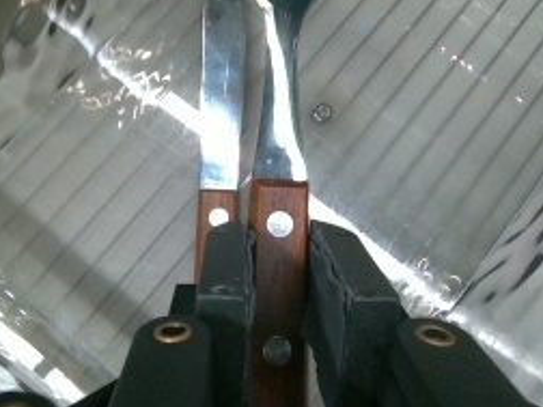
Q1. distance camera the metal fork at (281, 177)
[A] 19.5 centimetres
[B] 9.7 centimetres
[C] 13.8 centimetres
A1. B

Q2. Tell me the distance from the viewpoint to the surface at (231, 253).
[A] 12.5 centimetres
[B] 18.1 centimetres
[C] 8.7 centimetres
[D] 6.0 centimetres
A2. C

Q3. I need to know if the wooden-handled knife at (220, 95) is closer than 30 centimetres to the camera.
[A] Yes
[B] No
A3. A

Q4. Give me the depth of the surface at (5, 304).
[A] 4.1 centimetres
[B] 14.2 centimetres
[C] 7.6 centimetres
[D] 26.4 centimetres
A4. B

